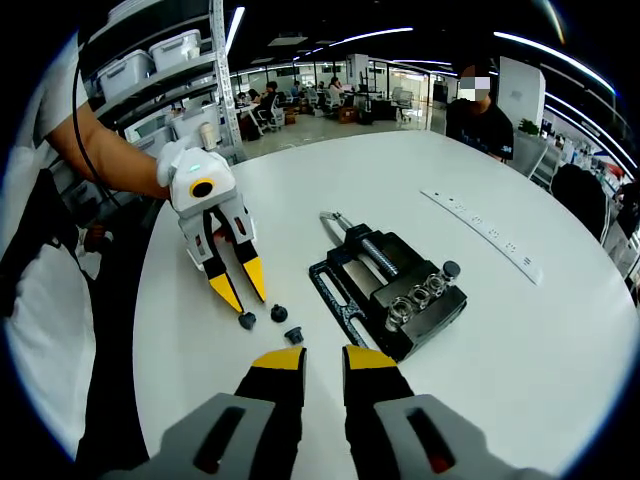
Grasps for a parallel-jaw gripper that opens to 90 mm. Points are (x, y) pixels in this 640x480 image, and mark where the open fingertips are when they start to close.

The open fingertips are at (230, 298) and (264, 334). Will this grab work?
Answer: Yes

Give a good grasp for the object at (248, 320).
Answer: [[233, 303], [258, 330]]

